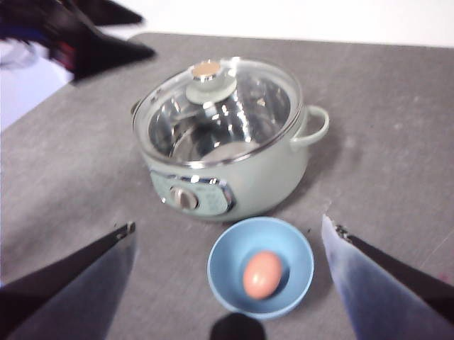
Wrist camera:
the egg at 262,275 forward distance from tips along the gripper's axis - 7in.
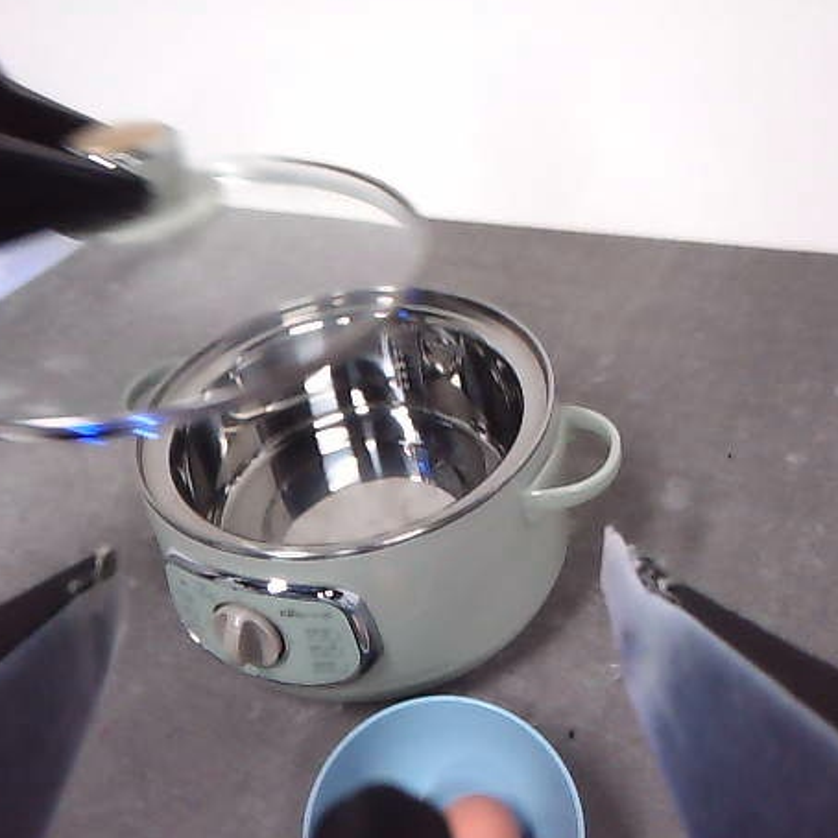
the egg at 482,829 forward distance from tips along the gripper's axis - 6in.
